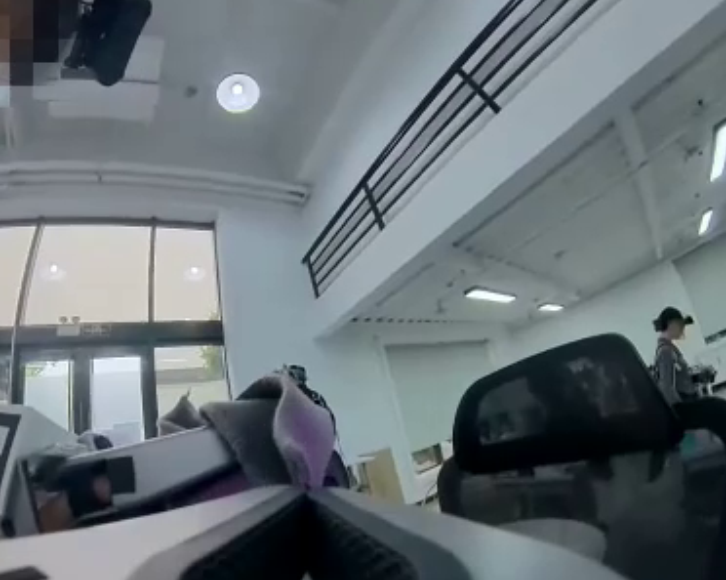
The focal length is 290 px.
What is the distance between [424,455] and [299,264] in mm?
3201

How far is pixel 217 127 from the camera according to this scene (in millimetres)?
3364

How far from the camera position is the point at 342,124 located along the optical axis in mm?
3360

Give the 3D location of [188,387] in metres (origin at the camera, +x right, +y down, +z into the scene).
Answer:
(-1.763, 0.959, 2.547)

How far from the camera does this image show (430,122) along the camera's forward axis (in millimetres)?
2325

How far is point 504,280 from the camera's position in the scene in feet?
12.031

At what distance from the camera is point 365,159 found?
3.107m

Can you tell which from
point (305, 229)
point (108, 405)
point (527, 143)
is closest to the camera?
point (527, 143)

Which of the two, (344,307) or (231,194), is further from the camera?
(231,194)

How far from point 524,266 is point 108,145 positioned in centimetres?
531.2

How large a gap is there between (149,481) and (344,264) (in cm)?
320.0

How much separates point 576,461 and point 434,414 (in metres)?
4.256

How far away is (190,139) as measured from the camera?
131.80 inches

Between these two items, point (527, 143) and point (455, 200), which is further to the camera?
point (455, 200)

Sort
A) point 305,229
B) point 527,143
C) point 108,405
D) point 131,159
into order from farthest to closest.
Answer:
point 305,229 → point 131,159 → point 108,405 → point 527,143

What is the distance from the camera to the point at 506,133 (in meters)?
1.691

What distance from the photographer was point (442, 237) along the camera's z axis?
214.2cm

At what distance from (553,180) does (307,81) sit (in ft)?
9.359

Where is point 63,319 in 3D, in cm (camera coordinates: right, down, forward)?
(-293.1, 16.9, 203.5)

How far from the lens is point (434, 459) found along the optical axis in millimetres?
3864

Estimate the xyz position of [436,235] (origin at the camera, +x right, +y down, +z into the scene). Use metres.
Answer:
(0.519, -0.391, 2.124)

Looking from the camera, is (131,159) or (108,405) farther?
(131,159)

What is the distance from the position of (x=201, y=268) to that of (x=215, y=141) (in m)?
1.752
